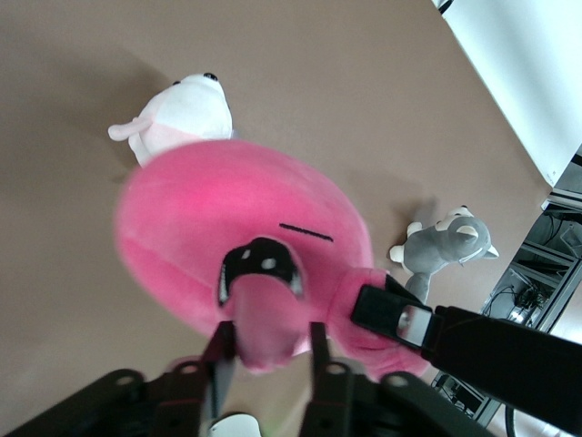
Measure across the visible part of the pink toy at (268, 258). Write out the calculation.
Physical span: about 21.6 cm
Opposite edges: (143, 168), (423, 370)
Span in pixels = sqrt((423 - 143)^2 + (370 - 168)^2) = 345 px
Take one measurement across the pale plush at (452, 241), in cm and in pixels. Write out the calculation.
Physical span: about 19.1 cm
Opposite edges: (406, 270), (483, 222)
Span in pixels = sqrt((483 - 406)^2 + (270 - 222)^2) = 91 px
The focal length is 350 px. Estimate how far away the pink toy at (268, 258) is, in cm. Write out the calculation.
Distance from the camera = focal length * physical span / span in pixels = 350 * 21.6 / 345 = 21.9 cm
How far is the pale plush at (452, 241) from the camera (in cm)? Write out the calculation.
Distance from the camera = focal length * physical span / span in pixels = 350 * 19.1 / 91 = 73.5 cm
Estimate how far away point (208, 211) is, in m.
0.207
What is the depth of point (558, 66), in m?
0.887
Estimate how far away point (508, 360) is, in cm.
19.5
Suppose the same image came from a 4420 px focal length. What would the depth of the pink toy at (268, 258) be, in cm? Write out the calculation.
Distance from the camera = focal length * physical span / span in pixels = 4420 * 21.6 / 345 = 276.7 cm
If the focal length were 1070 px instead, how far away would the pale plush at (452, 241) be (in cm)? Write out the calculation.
Distance from the camera = focal length * physical span / span in pixels = 1070 * 19.1 / 91 = 224.6 cm
